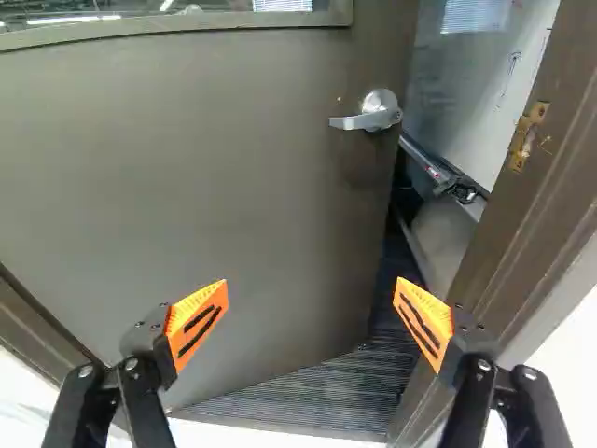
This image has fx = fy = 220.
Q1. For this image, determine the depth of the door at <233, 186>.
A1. 46.9 cm

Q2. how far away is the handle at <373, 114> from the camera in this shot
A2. 42.2 cm

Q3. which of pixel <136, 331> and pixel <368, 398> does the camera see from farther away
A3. pixel <368, 398>

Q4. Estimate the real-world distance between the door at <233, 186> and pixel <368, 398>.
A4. 93.5 cm

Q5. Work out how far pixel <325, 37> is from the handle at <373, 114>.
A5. 15.4 cm

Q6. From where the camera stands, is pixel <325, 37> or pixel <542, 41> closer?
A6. pixel <325, 37>

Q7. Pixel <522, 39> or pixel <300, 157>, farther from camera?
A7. pixel <522, 39>

